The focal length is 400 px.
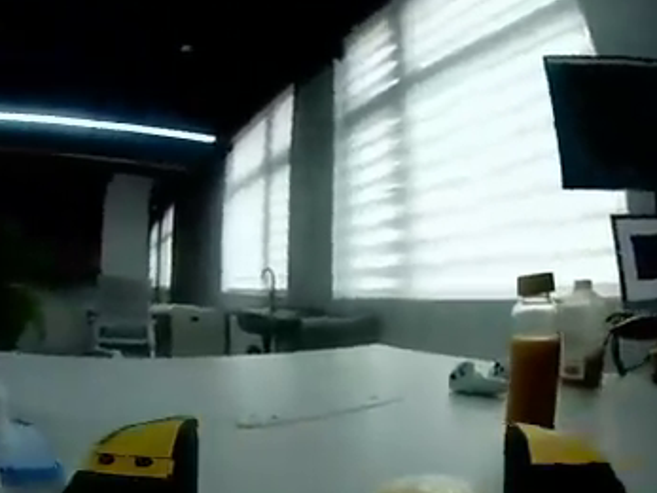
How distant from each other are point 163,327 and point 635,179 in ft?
10.457

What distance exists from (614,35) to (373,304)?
5.898ft

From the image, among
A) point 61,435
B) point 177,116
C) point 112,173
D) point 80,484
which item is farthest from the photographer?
point 112,173

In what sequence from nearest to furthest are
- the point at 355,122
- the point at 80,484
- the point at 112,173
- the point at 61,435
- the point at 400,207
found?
the point at 80,484 → the point at 61,435 → the point at 400,207 → the point at 355,122 → the point at 112,173

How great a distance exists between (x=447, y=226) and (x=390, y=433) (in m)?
1.394

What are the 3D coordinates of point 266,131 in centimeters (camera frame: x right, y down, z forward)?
(-59.9, -109.6, 371.5)

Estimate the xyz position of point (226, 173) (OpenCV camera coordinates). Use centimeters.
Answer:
(-120.9, -86.5, 460.7)

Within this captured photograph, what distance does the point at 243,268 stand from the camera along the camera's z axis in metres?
3.959

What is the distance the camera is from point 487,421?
555 mm

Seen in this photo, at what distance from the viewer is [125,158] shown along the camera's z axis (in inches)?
170.50

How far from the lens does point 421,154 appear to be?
198.5 cm

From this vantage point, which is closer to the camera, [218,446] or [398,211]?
[218,446]

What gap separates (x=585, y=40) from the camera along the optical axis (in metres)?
1.178

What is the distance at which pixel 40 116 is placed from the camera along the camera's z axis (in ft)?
9.757

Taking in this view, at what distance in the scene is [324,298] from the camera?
104.07 inches

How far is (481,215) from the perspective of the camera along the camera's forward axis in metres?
1.643

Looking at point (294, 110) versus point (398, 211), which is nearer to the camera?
point (398, 211)

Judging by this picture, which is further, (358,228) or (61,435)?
(358,228)

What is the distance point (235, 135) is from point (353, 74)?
2.199 metres

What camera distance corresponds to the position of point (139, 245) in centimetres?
480.2

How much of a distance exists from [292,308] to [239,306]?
3.524 feet

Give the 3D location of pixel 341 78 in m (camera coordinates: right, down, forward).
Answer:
(0.088, -1.183, 2.669)

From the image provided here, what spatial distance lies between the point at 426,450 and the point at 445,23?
2.057 meters
